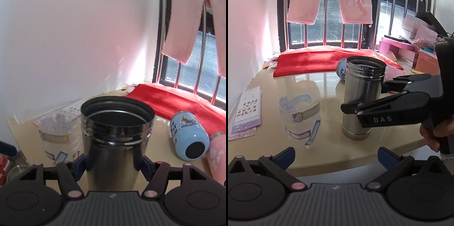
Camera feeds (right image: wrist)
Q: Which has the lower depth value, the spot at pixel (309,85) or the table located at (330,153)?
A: the table located at (330,153)
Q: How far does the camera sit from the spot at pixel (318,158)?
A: 221 mm
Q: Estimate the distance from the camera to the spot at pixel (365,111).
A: 149 mm
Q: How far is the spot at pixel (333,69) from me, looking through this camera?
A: 539 mm
